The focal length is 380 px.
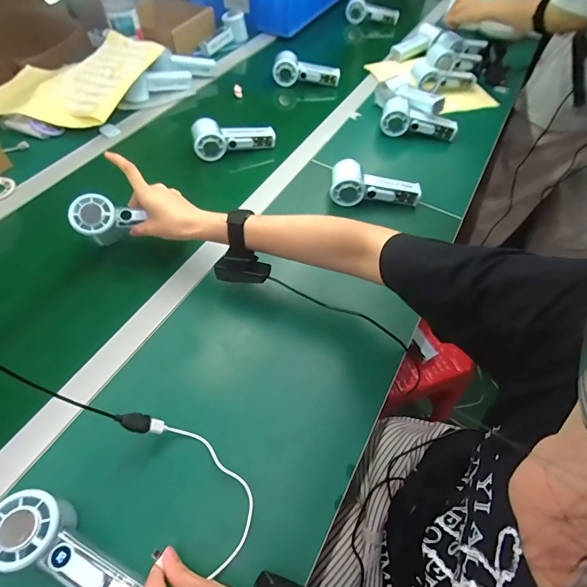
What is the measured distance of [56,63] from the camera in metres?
1.78

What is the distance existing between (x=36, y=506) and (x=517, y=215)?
1.40 metres

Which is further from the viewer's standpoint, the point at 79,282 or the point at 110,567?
the point at 79,282

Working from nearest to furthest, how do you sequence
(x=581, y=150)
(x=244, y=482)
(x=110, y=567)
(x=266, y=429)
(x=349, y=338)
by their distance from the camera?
(x=110, y=567) → (x=244, y=482) → (x=266, y=429) → (x=349, y=338) → (x=581, y=150)

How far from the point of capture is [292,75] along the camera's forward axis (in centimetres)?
92.0

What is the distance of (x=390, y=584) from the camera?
0.44 m

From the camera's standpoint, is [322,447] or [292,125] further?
[292,125]

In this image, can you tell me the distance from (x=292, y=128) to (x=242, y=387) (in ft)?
2.76

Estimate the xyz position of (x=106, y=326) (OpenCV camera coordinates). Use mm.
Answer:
(-289, 52, 585)

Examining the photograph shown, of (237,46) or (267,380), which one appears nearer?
(267,380)

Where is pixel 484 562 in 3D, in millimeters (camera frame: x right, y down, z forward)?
(137, 193, 271)

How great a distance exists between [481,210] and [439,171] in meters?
0.31

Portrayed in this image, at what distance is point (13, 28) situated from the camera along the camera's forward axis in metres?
1.68

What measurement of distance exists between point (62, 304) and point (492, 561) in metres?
0.59

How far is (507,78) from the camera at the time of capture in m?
0.94

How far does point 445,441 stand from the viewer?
0.54 metres

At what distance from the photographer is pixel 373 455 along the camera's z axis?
573 millimetres

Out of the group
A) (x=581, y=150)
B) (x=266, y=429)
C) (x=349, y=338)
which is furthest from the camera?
(x=581, y=150)

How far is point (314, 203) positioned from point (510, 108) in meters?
0.48

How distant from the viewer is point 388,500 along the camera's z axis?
493mm

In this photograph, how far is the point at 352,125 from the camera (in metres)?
0.86

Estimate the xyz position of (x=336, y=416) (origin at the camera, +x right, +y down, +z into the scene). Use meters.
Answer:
(0.051, 0.144, 0.444)

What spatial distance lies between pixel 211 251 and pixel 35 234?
0.834 feet
